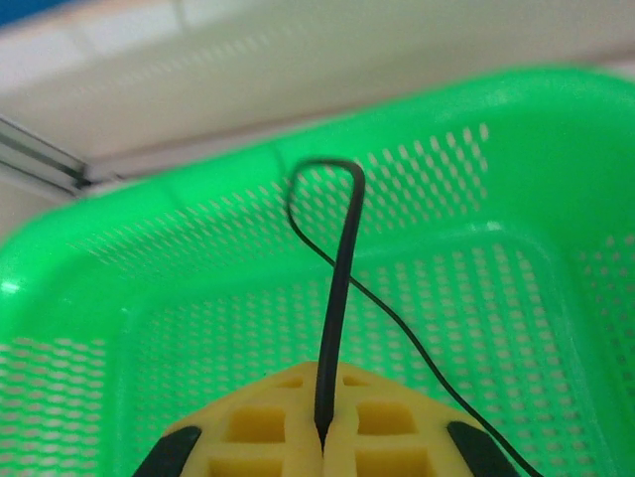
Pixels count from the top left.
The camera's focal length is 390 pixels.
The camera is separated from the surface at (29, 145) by thirty-six centimetres.
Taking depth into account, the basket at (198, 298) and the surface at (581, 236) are twenty-four centimetres apart.
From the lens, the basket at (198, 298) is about twenty-eight centimetres away.
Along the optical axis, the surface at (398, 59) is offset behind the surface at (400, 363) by four centimetres.
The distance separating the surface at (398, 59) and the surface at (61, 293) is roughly twenty-seven centimetres.
